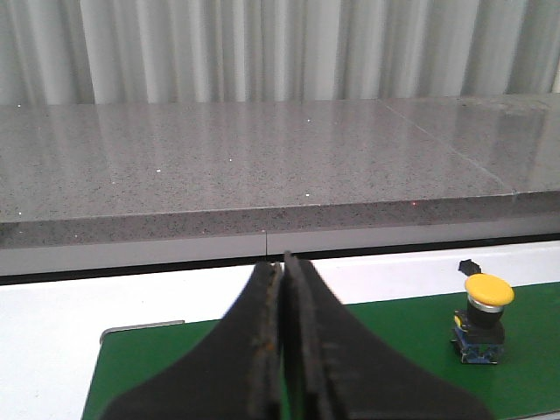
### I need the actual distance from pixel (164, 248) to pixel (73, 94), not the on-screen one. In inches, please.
Around 26.8 inches.

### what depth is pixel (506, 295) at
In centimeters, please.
35.7 centimeters from the camera.

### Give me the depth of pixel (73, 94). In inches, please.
I'd say 42.8 inches.

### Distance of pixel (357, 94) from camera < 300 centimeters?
yes

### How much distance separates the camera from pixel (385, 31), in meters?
About 1.099 meters from the camera.

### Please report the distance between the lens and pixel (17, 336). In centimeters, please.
Estimated at 50.1 centimeters.

